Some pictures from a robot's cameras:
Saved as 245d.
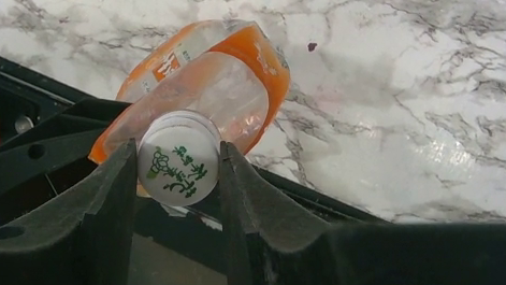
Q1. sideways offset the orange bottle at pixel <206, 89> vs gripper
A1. Right: 1.0 centimeters.

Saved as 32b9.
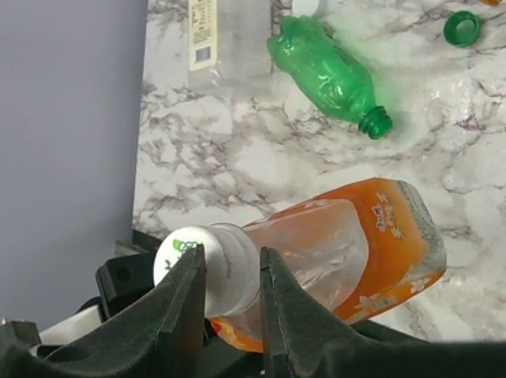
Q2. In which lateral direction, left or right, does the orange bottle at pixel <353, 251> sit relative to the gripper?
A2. Right.

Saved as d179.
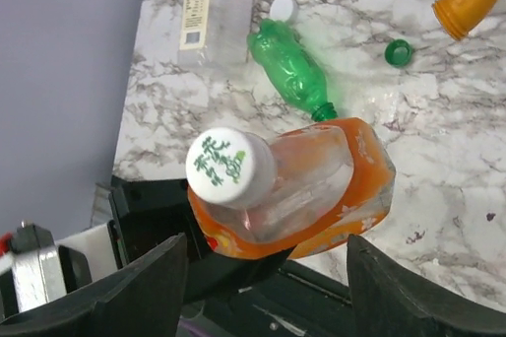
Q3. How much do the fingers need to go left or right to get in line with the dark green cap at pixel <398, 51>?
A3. Right: 14.4 centimeters.

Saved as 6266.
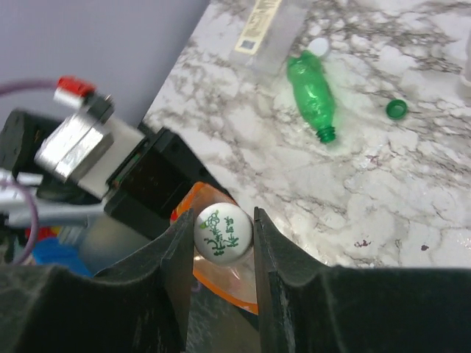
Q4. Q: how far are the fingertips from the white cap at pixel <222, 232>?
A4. 1.7 centimeters.

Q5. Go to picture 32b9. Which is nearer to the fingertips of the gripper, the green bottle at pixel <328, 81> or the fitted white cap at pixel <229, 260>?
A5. The fitted white cap.

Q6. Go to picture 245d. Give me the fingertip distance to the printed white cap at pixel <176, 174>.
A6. 0.8 centimeters.

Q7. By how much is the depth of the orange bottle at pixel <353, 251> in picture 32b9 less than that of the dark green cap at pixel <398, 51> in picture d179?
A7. 25.2 centimeters.

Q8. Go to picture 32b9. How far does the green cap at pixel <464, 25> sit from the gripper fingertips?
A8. 37.9 centimeters.

